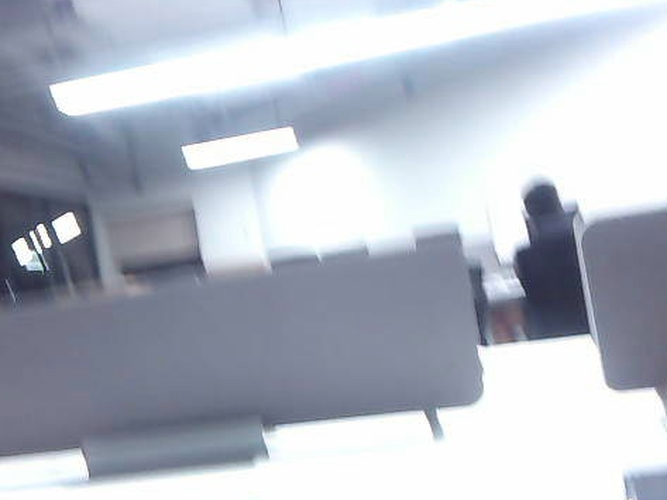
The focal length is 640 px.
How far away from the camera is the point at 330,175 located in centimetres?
560.3

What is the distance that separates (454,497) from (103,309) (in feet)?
2.57

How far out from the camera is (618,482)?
832mm

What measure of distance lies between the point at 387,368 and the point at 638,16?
4.58 metres

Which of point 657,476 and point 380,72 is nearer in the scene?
point 657,476

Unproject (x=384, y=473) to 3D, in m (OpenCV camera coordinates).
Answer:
(0.078, 0.344, 0.983)

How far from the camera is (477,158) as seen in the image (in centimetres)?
519.3

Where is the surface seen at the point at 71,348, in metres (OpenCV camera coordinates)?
(-0.541, 0.204, 1.299)

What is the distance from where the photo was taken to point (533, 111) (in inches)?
198.10

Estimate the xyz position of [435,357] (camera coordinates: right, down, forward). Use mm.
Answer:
(190, 201, 1210)

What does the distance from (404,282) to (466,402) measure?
252mm

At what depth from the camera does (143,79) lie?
4.43 metres

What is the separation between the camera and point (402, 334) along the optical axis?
121.2 centimetres

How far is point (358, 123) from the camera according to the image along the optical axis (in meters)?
5.48

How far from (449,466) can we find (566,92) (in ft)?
14.91

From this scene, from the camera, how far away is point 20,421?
133.3 centimetres

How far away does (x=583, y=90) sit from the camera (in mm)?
4935

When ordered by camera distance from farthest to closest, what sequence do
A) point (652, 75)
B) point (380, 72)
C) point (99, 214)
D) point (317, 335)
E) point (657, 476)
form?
point (99, 214) → point (380, 72) → point (652, 75) → point (317, 335) → point (657, 476)

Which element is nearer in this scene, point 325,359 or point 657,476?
point 657,476

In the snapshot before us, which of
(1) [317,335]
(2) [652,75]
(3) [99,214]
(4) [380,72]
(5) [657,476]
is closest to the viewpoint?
(5) [657,476]

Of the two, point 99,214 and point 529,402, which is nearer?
point 529,402

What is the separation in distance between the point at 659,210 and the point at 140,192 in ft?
18.21

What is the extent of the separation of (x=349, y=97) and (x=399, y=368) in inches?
178.47
